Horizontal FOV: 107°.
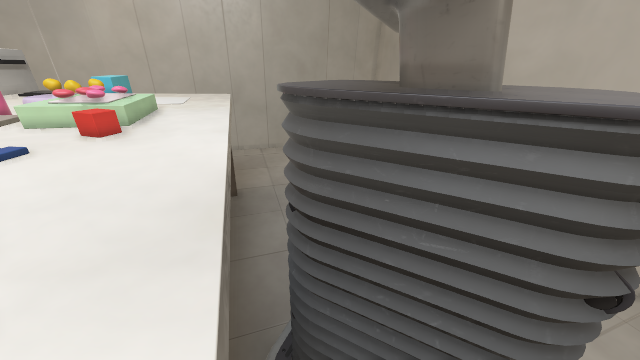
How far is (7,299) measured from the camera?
190mm

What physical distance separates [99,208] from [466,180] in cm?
44.0

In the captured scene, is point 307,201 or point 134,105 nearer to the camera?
point 307,201

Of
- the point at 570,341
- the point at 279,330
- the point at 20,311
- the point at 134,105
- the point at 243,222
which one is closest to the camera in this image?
the point at 20,311

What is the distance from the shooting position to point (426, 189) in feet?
0.79

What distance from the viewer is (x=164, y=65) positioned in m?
2.23

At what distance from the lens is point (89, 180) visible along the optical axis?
38.2 cm

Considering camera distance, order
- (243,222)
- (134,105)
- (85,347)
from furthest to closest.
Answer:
(243,222)
(134,105)
(85,347)

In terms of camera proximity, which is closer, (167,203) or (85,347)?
(85,347)

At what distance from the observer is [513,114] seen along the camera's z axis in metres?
0.19

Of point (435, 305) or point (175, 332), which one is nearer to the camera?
point (175, 332)

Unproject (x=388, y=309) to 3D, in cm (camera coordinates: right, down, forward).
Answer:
(9.7, 18.3, 33.4)

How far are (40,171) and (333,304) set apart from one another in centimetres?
54.6

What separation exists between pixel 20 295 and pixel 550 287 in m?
0.46

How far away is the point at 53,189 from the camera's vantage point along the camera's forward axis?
1.153 feet

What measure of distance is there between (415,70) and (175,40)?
8.694ft

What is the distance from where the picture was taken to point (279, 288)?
1059 millimetres

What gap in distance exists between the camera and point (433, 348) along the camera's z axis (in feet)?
1.07

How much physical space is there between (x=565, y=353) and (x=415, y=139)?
0.972ft

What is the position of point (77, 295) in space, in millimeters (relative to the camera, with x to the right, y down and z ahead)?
(-200, 95, 195)

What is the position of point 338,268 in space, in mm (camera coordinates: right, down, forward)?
(27, 127, 340)

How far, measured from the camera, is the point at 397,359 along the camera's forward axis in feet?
1.17

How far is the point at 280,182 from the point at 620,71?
6.614ft
